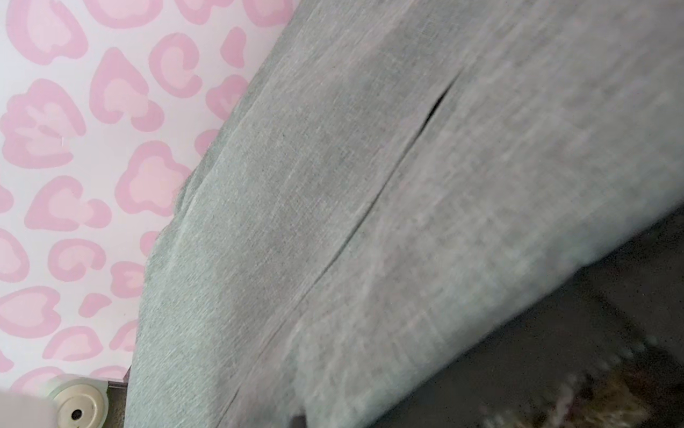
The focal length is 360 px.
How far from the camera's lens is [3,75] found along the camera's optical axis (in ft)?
1.014

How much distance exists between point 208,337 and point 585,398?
0.170m

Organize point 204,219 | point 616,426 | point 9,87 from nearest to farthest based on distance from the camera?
1. point 616,426
2. point 204,219
3. point 9,87

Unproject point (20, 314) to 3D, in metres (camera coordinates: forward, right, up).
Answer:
(0.394, -0.386, -0.112)

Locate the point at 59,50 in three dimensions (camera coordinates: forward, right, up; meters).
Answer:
(0.324, -0.267, 0.144)

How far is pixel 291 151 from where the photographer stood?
0.195m

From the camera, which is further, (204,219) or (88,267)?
(88,267)

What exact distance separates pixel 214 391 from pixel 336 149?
119mm

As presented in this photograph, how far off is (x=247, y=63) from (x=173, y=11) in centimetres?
8.9

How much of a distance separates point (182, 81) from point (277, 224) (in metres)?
0.292

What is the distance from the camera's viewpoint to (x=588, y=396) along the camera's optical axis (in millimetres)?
140

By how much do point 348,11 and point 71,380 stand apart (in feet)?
1.234

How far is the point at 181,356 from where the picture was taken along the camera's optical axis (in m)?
0.202

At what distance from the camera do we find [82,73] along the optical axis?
34.0 cm

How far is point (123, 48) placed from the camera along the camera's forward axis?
35.0cm

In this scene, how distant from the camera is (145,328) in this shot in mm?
255

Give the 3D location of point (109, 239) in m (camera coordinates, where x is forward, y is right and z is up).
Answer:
(0.414, -0.284, -0.029)

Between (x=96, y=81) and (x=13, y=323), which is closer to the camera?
(x=96, y=81)

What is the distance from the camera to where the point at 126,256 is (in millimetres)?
434

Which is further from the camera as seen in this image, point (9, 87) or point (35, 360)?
point (35, 360)

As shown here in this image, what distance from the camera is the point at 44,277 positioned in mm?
393

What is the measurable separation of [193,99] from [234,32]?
0.270 ft

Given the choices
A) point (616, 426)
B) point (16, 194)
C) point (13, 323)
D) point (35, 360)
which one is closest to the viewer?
point (616, 426)
